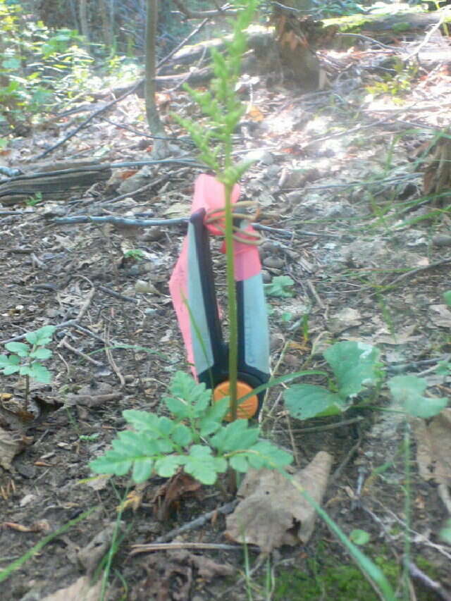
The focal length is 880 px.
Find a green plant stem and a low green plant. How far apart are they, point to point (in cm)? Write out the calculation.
Green plant stem: pixel (230, 304), depth ~ 47.8 cm
Low green plant: pixel (187, 397), depth ~ 48.3 cm
Gap in the image plane ~ 5.7 cm
Depth gap = 48.3 - 47.8 = 0.5 cm
Total distance = sqrt(gap in the image plane**2 + depth gap**2) = sqrt(5.7**2 + 0.5**2) = 5.7 cm
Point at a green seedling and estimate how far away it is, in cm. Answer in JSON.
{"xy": [187, 439], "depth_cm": 45.8}
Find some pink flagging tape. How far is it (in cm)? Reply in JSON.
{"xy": [241, 255], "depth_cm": 52.9}
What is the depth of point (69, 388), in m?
0.655
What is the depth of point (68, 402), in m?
0.629
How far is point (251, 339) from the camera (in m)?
0.541
